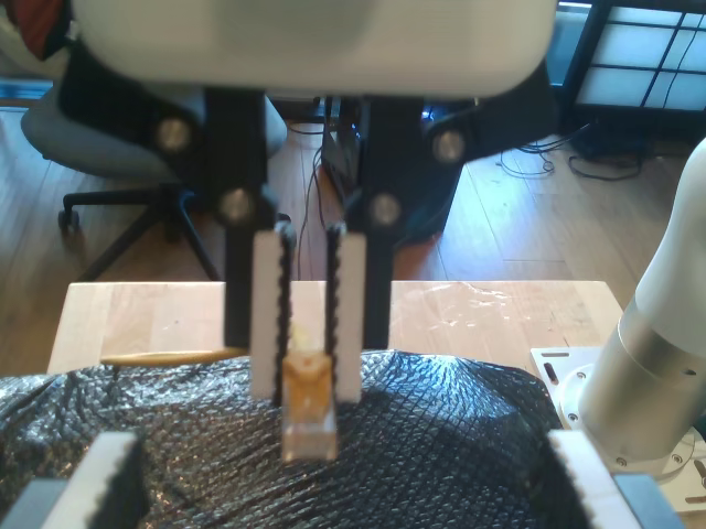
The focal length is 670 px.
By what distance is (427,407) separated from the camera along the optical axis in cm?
53.2

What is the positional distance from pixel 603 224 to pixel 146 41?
7.238ft

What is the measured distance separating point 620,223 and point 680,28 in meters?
0.754

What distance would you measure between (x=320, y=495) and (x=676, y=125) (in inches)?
101.88

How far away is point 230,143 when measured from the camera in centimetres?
15.6

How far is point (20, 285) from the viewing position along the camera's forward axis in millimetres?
1683

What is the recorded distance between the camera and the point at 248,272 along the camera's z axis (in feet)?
0.550

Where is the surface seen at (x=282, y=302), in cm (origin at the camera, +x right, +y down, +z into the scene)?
(-1.8, 0.8, 17.0)

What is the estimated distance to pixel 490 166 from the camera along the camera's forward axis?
2322 millimetres

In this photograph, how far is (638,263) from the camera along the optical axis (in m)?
2.035

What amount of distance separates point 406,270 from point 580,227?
637 millimetres

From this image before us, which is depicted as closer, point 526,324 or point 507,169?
point 526,324

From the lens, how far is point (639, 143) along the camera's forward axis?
2.546 metres

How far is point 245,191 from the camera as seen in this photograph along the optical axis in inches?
6.32

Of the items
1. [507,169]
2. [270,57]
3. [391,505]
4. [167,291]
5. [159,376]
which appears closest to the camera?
[270,57]

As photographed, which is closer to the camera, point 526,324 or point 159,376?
point 159,376

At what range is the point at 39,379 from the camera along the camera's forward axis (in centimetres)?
51.4

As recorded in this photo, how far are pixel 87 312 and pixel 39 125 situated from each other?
0.823 metres

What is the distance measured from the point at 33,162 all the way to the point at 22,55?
1.798 feet

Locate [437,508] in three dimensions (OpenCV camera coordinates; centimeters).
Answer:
(5.8, 16.6, 46.9)

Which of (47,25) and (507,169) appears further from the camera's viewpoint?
(507,169)

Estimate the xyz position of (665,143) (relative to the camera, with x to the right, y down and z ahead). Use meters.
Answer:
(1.195, -0.483, 2.606)

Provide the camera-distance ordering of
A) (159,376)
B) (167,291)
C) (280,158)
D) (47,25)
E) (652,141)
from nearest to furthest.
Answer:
(159,376) < (167,291) < (47,25) < (280,158) < (652,141)
